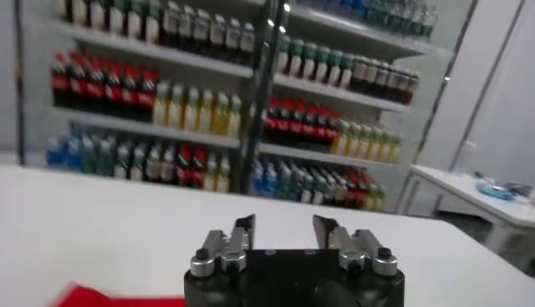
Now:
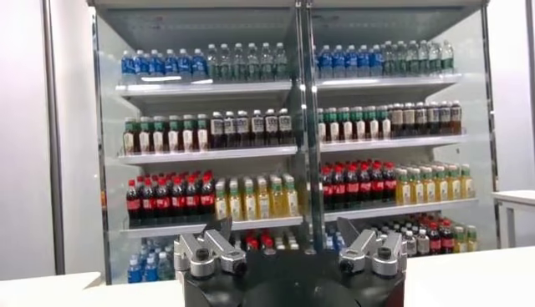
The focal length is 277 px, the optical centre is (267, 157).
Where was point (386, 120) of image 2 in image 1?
[348, 71]
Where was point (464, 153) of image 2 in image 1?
[404, 123]
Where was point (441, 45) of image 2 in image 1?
[429, 9]
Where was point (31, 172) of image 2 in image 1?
out of view
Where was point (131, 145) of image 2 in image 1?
[62, 10]
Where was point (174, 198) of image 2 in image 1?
[108, 88]
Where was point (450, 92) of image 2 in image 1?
[417, 61]
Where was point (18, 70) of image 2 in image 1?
out of view
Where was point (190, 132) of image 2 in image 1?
[138, 17]
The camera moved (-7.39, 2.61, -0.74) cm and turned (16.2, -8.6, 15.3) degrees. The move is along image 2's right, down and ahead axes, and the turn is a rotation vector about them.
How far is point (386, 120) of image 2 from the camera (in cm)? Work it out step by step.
Same point in image 1: (348, 71)
Lens distortion: small
Without the rotation = (348, 71) rotated by (-16.2, 8.6, -15.3) degrees = (373, 126)
Shift in x = 373 - 386 = -13 px
Pixels from centre = 373 - 267 = 106 px
Depth = (focal length * move right - pixels from centre * move ahead) / shift = (277 * (-7.39) - 106 * (-0.74)) / (-13) = (-2047.03 - (-78.44)) / (-13) = -1968.59 / (-13) = 151.4 cm
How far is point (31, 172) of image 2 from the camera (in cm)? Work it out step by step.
Same point in image 1: out of view, so can't triangulate
Depth by eye ~ 188.1 cm
